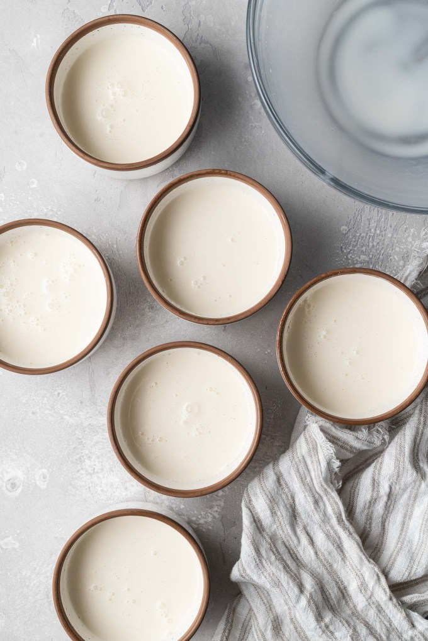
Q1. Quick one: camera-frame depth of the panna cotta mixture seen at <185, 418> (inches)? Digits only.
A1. 19.8

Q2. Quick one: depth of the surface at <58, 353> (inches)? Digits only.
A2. 20.0

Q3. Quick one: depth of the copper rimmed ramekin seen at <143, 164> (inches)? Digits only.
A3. 19.1

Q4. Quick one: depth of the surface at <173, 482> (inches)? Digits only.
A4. 19.6

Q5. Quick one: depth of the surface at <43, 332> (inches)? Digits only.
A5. 20.0

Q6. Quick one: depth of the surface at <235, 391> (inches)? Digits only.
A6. 19.8

